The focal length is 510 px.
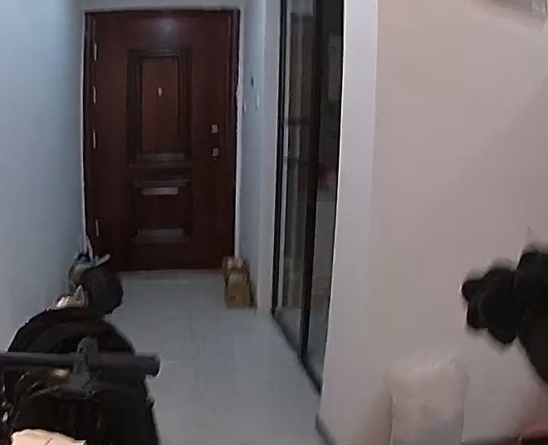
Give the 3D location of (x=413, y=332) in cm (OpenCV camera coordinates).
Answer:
(45.2, 33.9, 157.2)

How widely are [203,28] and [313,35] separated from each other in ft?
5.610

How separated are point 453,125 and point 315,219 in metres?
1.095

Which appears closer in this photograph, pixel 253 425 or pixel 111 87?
pixel 253 425

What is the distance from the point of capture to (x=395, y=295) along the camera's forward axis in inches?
60.73

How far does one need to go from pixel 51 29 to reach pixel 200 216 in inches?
75.73

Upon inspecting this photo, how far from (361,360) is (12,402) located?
117.0 cm

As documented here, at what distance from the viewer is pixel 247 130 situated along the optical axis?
3.660 m

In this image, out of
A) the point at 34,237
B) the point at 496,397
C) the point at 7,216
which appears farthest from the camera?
the point at 34,237

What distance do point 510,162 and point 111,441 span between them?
4.708 ft

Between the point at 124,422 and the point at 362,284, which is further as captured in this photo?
the point at 362,284

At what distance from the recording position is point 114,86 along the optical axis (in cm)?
374.4

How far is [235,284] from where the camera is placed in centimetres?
342.2

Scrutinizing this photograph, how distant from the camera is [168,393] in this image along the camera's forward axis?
7.047 ft

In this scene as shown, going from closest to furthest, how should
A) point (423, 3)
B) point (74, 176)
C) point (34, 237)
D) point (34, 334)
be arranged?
point (34, 334) → point (423, 3) → point (34, 237) → point (74, 176)

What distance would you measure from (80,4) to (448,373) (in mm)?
3505

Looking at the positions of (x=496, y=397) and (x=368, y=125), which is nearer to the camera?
(x=368, y=125)

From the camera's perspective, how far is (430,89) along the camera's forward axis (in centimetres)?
146.1

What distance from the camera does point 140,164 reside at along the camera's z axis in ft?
12.750

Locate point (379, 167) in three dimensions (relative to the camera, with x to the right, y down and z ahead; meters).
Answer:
(0.303, -0.168, 1.468)

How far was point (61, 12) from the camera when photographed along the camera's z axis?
2824mm

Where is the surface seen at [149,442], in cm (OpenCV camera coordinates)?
(-30.2, 52.2, 111.9)

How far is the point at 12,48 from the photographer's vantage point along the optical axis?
1931 millimetres
